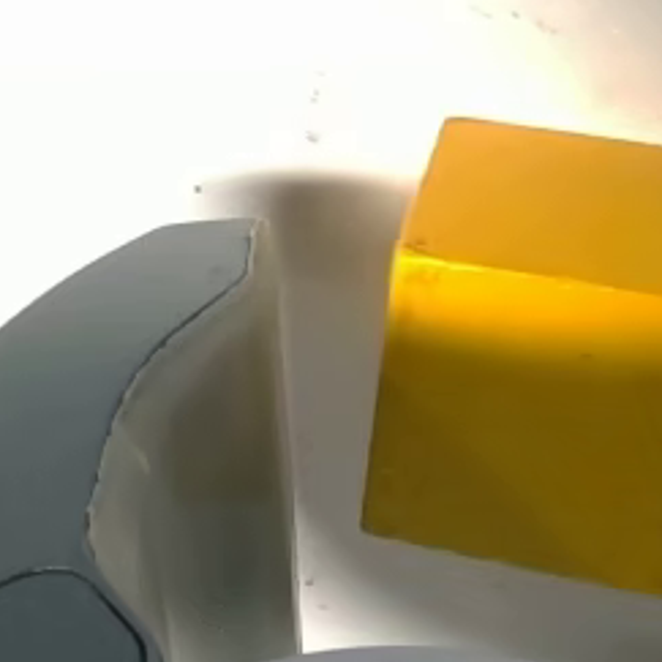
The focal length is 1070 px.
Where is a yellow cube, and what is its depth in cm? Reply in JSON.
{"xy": [592, 306], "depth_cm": 10.9}
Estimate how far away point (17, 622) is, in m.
0.072
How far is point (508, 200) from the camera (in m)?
0.123
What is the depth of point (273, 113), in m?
0.149
